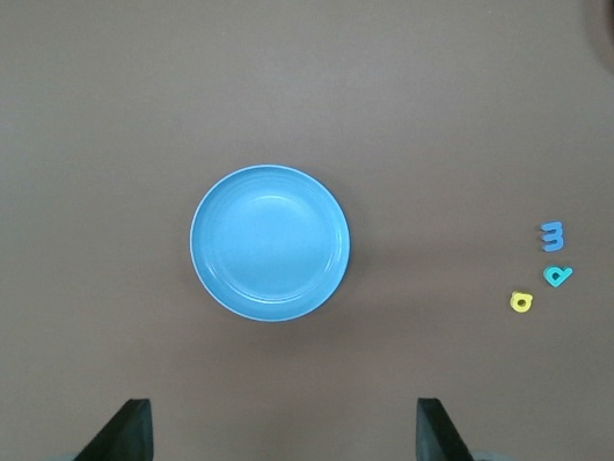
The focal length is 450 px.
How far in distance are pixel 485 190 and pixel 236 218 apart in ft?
1.033

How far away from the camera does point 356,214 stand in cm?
57.0

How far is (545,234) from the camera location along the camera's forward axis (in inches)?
22.19

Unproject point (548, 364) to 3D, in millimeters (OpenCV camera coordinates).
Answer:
(325, 180, 592)

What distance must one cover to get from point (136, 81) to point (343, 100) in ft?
0.835

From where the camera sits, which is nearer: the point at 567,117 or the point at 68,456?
the point at 567,117

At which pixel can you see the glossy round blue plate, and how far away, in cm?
[269,243], 57.4 cm

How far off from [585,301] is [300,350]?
380 millimetres

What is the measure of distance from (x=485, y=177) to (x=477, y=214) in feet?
0.155

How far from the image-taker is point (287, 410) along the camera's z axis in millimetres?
616

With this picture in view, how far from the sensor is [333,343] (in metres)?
0.598

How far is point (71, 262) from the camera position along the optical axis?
23.35 inches

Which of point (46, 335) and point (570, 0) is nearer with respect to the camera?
point (570, 0)

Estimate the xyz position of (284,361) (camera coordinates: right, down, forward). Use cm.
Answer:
(-3.0, 17.8, 60.5)

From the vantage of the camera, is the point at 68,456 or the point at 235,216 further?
the point at 68,456

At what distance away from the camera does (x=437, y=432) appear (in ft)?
0.405

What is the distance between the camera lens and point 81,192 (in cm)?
57.8

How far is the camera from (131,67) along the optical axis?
0.551 meters
